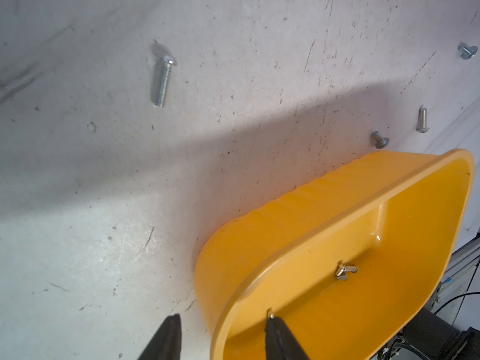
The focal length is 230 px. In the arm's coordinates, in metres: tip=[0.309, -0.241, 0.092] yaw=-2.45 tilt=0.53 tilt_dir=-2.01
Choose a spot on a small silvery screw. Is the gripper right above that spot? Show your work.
Small silvery screw: pixel (422, 129)
Spot straight below the gripper: (177, 253)
Error right in the image ≈ 0.265 m
Error up in the image ≈ 0.080 m
Image right, in the arm's axes = (cos(yaw), sin(yaw)) = (cos(-2.45), sin(-2.45)) = (-0.770, -0.638)
Image up, in the arm's axes = (-sin(yaw), cos(yaw)) = (0.638, -0.770)
Move = error right · image right + error up · image up = 0.265 · (-0.770, -0.638) + 0.080 · (0.638, -0.770) = (-0.153, -0.231) m
Target = tip + move = (0.309, -0.241) + (-0.153, -0.231) = (0.156, -0.472) m
Distance to move = √((-0.153)² + (-0.231)²) = 0.277 m
Lined up (within 0.02 m)? 0.277 ≥ 0.02, so no
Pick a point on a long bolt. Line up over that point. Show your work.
Long bolt: pixel (168, 61)
Spot straight below the gripper: (177, 253)
Error right in the image ≈ -0.004 m
Error up in the image ≈ 0.107 m
Image right, in the arm's axes = (cos(yaw), sin(yaw)) = (cos(-2.45), sin(-2.45)) = (-0.770, -0.638)
Image up, in the arm's axes = (-sin(yaw), cos(yaw)) = (0.638, -0.770)
Move = error right · image right + error up · image up = -0.004 · (-0.770, -0.638) + 0.107 · (0.638, -0.770) = (0.071, -0.080) m
Target = tip + move = (0.309, -0.241) + (0.071, -0.080) = (0.380, -0.321) m
Distance to move = √(0.071² + (-0.080)²) = 0.107 m
Lined up to begin with (within 0.02 m)? 0.107 ≥ 0.02, so no
